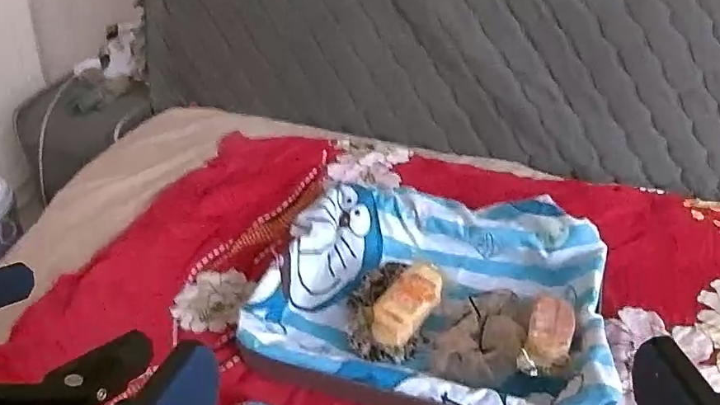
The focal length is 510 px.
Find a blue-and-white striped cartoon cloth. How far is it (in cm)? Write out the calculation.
Position in the image: (523, 247)
Edge pixels: (271, 268), (600, 317)
Size in pixels = sqrt((600 - 271)^2 + (317 - 268)^2) = 333 px
Physical size: about 31.0 cm
Depth = focal length * physical size / size in pixels = 510 * 31.0 / 333 = 47.5 cm
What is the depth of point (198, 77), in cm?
82.6
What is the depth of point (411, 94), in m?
0.751
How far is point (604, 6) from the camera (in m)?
0.631
